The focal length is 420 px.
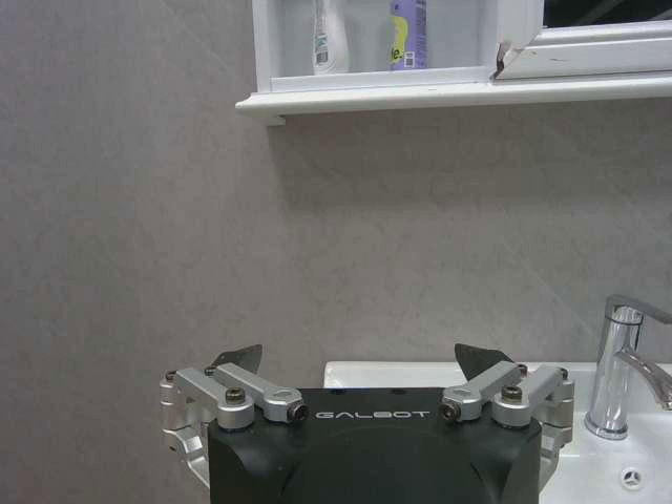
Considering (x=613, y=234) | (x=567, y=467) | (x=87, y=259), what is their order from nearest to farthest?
(x=567, y=467)
(x=613, y=234)
(x=87, y=259)

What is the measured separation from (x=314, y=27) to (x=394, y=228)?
0.285m

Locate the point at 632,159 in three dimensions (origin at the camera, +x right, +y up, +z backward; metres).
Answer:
(0.405, 0.136, -0.561)

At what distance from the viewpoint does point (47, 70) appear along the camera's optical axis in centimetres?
62.6

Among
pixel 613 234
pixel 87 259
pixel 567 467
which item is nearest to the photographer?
pixel 567 467

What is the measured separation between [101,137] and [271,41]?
12.74 inches

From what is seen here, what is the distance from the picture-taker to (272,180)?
0.619 m

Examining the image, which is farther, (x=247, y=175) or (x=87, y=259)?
(x=87, y=259)

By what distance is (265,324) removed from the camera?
26.16 inches

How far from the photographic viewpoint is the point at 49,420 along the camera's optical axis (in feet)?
2.438

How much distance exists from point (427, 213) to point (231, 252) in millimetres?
306

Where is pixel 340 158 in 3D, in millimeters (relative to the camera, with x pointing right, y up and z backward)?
(4, 145, -602)

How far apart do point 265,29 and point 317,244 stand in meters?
0.293

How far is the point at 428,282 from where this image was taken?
0.623m

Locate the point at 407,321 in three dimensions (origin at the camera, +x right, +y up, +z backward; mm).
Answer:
(108, -99, -638)

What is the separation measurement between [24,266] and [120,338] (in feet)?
0.661

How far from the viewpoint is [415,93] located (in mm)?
458

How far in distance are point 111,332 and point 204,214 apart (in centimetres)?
26.7

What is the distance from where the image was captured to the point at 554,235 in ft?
1.940

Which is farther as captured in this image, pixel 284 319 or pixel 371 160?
pixel 284 319

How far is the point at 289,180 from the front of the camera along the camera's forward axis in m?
0.616

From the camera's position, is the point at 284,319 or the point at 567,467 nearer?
the point at 567,467

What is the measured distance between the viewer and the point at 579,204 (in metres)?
0.580
